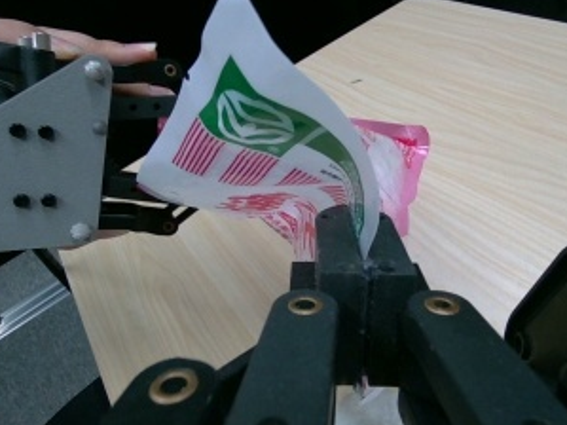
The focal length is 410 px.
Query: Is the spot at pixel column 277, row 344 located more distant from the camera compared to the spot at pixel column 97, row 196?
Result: Nope
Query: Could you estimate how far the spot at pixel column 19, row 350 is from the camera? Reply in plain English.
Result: That's 1.171m.
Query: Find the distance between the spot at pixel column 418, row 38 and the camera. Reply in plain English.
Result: Estimated at 0.522m.
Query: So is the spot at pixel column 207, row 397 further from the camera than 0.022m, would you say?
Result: Yep
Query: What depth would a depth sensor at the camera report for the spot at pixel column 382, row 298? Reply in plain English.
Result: That's 0.079m.
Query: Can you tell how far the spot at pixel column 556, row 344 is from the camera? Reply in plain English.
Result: Around 0.121m.
